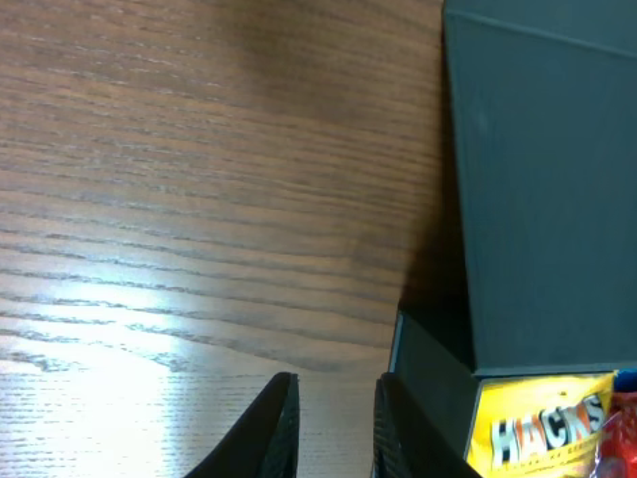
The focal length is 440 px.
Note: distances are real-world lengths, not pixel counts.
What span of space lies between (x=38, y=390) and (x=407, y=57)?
252 mm

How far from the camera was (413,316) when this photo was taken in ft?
0.811

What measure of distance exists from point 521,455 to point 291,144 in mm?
203

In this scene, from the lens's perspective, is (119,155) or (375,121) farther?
(375,121)

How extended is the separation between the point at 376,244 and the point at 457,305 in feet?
0.222

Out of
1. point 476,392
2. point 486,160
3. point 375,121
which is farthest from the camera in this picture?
point 375,121

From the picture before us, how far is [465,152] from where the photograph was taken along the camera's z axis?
0.678 feet

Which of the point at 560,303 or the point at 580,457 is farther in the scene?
the point at 580,457

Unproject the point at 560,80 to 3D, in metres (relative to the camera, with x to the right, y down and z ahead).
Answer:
(0.133, -0.087, 0.235)

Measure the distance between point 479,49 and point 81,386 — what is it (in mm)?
268

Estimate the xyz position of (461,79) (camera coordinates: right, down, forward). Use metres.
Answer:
(0.072, -0.080, 0.218)

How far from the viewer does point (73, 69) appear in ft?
0.633

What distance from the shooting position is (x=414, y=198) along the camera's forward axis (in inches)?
9.67

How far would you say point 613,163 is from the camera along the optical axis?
23.1 centimetres

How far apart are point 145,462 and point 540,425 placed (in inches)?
8.53

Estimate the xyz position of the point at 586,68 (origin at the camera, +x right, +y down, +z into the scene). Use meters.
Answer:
(0.152, -0.097, 0.242)

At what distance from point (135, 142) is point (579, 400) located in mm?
269

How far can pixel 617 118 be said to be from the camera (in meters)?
0.240

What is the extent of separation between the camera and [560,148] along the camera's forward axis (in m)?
0.223

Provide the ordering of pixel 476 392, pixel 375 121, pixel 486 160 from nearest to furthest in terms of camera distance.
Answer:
pixel 476 392 → pixel 486 160 → pixel 375 121

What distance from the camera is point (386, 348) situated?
0.265 metres

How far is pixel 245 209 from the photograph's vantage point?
0.225 metres

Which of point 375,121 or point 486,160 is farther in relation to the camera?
point 375,121
